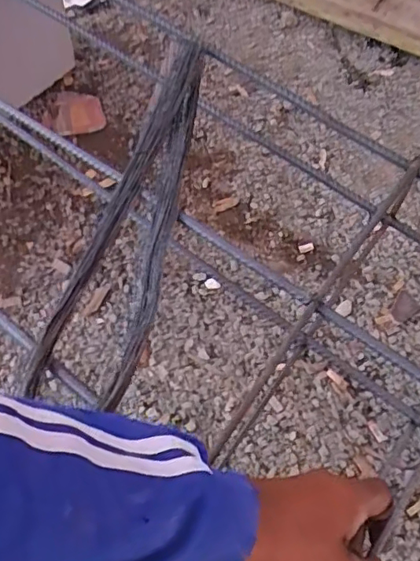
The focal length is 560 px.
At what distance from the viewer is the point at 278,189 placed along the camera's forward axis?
0.810 m

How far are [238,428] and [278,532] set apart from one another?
329 millimetres

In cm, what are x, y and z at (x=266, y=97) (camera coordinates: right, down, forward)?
(9.2, -30.1, 89.2)

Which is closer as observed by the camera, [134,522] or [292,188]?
[134,522]

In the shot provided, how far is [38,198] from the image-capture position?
78.6 cm

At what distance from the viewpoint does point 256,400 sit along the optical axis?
26.51 inches

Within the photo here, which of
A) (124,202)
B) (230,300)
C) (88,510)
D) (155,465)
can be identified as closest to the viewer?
(88,510)

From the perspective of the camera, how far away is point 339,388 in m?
0.674

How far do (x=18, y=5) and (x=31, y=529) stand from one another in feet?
1.895

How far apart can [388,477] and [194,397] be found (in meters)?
0.240

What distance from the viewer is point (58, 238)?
765 mm

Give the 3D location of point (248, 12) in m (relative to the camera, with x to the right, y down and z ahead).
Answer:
(0.069, -0.489, 0.985)

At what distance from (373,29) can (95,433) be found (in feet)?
2.875

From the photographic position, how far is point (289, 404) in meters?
0.672

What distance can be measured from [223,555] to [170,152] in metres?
0.327

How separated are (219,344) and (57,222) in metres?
0.280

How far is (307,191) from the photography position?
80.8 cm

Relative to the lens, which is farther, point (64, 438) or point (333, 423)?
point (333, 423)

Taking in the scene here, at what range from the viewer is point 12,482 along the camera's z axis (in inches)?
10.52

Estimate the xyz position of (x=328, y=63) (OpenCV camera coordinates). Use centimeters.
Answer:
(20.6, -37.9, 93.6)

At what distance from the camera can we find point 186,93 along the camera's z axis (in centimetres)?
51.8

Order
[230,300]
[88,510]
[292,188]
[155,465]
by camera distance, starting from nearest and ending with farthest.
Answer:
[88,510] → [155,465] → [230,300] → [292,188]

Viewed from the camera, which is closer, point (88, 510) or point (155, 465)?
point (88, 510)
